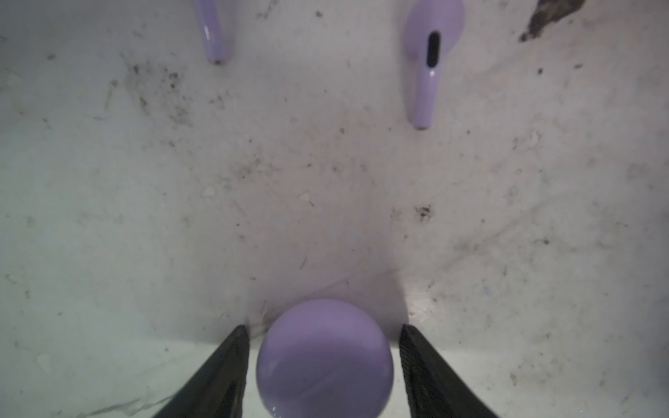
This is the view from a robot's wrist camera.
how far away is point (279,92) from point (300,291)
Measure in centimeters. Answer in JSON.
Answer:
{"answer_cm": 6.8}
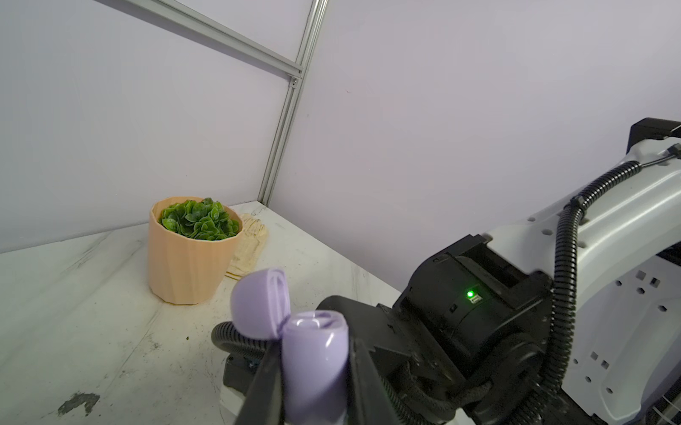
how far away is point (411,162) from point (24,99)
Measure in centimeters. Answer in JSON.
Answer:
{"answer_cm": 72.7}
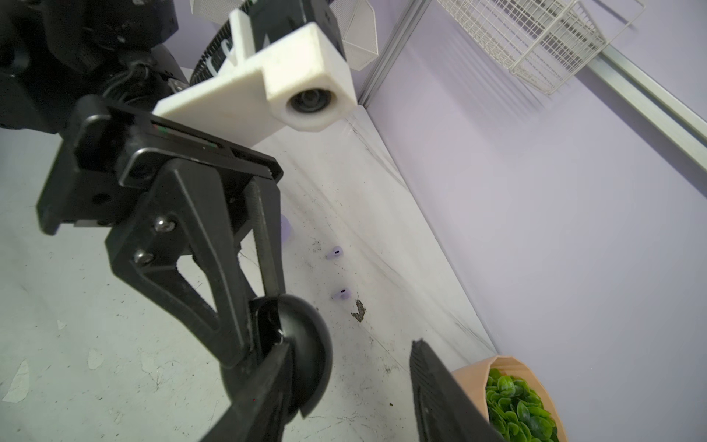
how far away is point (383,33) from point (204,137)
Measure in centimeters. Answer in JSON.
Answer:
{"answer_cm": 69.6}
